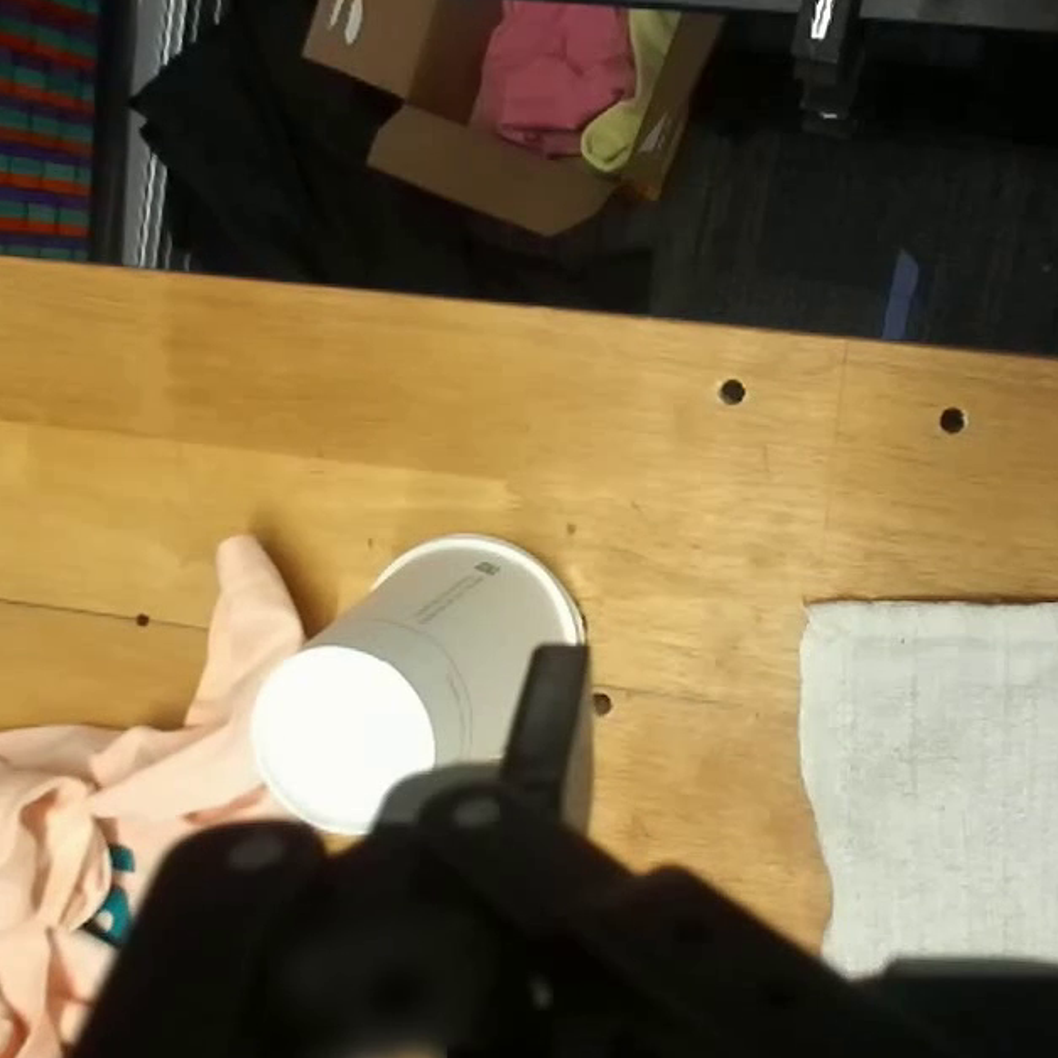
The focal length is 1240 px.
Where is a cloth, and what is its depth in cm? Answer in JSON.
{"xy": [557, 75], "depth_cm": 116.3}
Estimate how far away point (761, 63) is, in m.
1.258
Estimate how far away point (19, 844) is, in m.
0.494
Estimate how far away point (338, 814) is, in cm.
39.2
